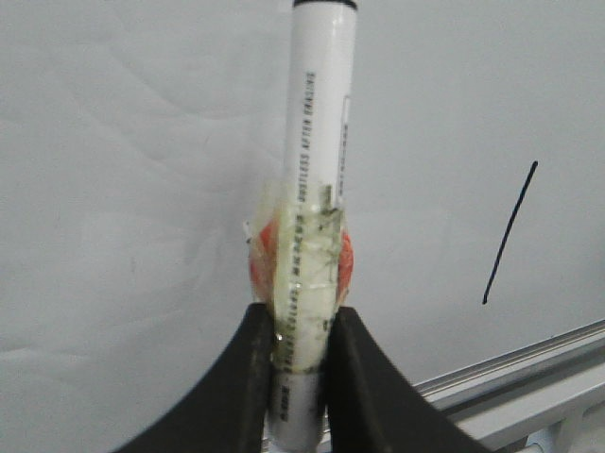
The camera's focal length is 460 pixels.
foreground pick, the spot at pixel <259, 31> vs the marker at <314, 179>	the marker at <314, 179>
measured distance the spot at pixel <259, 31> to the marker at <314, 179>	0.05m
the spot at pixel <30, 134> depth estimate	0.13m
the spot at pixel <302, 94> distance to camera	0.11m
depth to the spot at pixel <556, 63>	0.18m
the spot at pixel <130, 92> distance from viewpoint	0.13m
